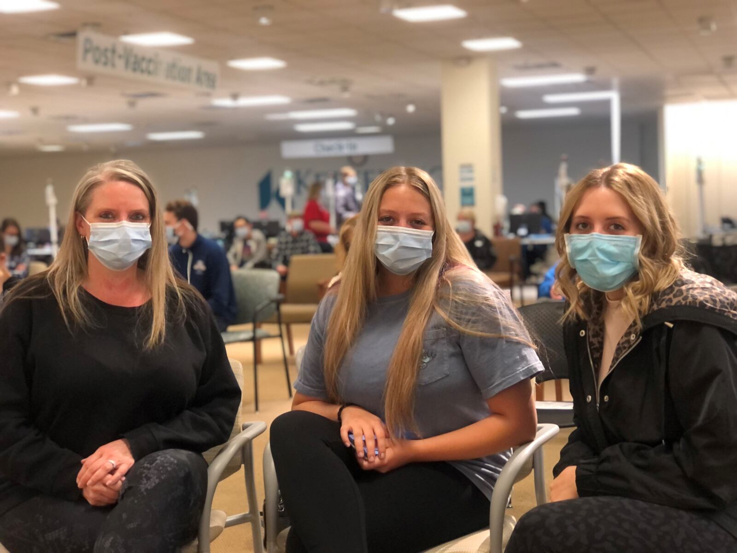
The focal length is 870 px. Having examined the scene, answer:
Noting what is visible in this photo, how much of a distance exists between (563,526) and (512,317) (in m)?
0.52

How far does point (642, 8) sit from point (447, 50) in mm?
2558

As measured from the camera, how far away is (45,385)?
1.97 metres

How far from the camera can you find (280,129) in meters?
19.0

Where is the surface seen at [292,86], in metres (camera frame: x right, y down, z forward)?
(-1.12, -2.80, 12.86)

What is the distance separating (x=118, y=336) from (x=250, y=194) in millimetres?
21869

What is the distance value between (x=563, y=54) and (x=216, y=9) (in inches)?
188

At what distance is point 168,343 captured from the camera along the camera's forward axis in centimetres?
209

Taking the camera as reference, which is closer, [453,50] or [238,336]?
[238,336]

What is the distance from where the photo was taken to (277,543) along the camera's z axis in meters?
2.02

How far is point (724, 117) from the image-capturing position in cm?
1755

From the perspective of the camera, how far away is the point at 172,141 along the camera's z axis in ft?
69.8

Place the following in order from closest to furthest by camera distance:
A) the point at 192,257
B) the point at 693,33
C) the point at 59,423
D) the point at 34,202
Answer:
1. the point at 59,423
2. the point at 192,257
3. the point at 693,33
4. the point at 34,202

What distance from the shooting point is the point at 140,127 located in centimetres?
1797

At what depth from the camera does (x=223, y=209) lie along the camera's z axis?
78.4 feet

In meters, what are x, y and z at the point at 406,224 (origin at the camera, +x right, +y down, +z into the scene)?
(0.09, -0.13, 2.13)

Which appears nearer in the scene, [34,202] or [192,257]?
[192,257]

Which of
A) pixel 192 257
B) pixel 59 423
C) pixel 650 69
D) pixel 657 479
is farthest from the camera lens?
pixel 650 69

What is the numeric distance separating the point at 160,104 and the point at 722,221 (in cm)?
991

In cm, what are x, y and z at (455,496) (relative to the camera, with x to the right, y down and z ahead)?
(19, 49, 194)

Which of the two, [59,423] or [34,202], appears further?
[34,202]

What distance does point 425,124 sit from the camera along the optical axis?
19391mm

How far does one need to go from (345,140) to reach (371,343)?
1895 cm
